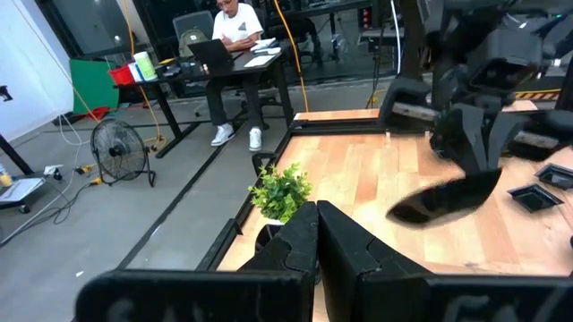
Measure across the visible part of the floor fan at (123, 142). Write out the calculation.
Real size ≈ 47.7 cm
Opposite edges: (123, 121), (123, 179)
Apparent size = 179 − 121 = 58 px
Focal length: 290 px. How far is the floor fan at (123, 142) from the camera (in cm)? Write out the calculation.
Depth = focal length × real size / apparent size = 290 × 47.7 / 58 = 238.5 cm
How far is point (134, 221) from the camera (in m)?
1.958
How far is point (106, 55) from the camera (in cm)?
365.7
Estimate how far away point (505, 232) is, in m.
0.515
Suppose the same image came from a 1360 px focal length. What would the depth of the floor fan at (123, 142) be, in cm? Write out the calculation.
Depth = focal length × real size / apparent size = 1360 × 47.7 / 58 = 1118.5 cm
